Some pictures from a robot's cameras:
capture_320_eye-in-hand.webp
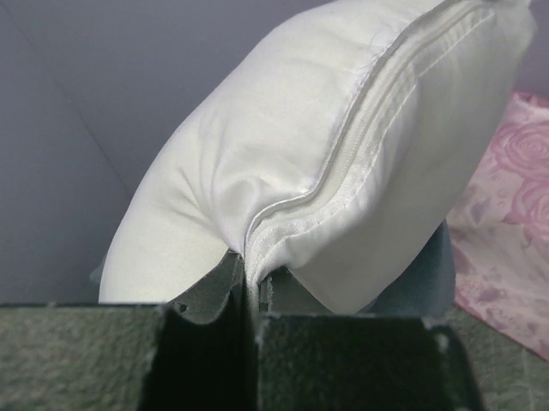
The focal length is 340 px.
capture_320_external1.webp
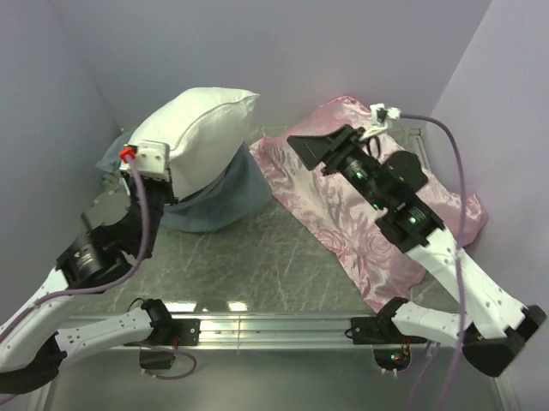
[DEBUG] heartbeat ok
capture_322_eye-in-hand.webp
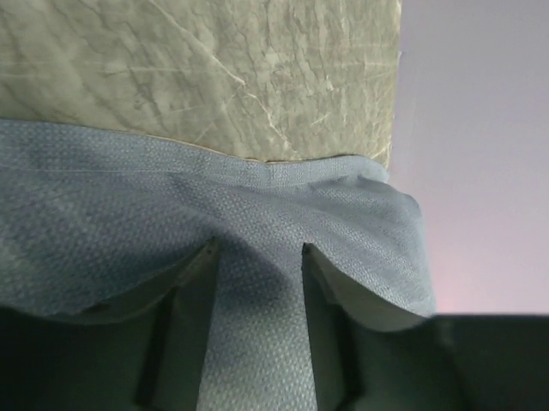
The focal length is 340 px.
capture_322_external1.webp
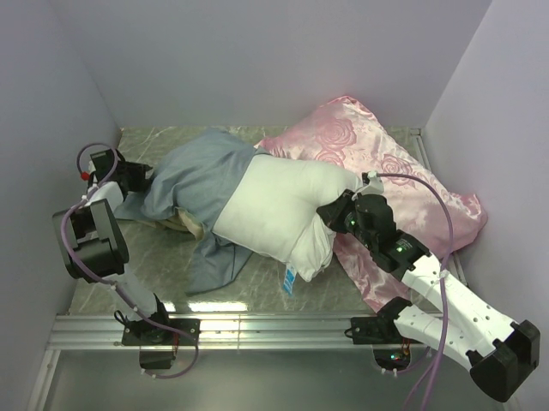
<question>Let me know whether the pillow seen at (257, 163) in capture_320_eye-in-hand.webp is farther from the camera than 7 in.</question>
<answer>no</answer>
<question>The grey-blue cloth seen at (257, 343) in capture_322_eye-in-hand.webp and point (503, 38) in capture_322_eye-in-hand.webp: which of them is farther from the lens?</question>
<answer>point (503, 38) in capture_322_eye-in-hand.webp</answer>
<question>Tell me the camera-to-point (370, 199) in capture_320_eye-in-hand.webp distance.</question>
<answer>roughly 5.1 in</answer>
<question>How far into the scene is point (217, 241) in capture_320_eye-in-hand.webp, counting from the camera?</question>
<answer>roughly 5.7 in</answer>
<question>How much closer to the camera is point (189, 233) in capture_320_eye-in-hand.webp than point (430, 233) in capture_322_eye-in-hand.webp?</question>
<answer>13.7 in</answer>
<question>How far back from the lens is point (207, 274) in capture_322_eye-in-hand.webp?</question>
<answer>roughly 5.0 in</answer>
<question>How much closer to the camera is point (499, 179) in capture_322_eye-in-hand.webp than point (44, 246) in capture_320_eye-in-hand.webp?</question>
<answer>5.8 in</answer>
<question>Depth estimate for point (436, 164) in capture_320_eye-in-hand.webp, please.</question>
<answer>roughly 6.8 in</answer>
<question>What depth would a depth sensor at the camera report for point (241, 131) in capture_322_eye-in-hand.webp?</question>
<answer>roughly 9.2 in</answer>
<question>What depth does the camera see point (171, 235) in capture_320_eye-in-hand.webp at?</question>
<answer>roughly 6.1 in</answer>
